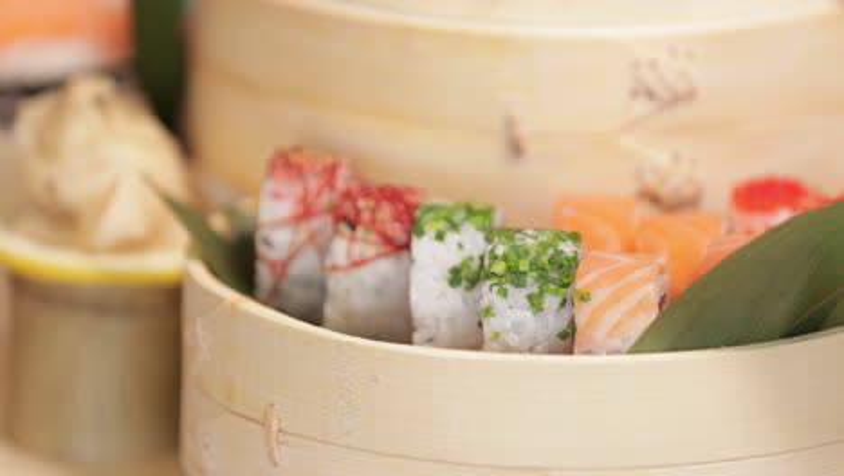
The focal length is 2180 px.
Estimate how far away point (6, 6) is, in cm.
84.2
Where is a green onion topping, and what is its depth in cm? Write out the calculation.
Position in the image: (532, 264)
Endpoints: (484, 260), (577, 265)
Span in the image = √((577 - 484)² + (265 - 260)²) = 93 px
Real span ≈ 2.7 cm
Distance from the camera = focal length × real span / span in the image = 2180 × 2.7 / 93 = 63.3 cm
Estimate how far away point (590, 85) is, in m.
0.69
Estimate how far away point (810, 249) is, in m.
0.61
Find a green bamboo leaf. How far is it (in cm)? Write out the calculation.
Position in the image: (210, 246)
Endpoints: (161, 192), (249, 292)
Span in the image = √((249 - 161)² + (292 - 192)²) = 133 px
Real span ≈ 4.2 cm
Distance from the camera = focal length × real span / span in the image = 2180 × 4.2 / 133 = 68.8 cm
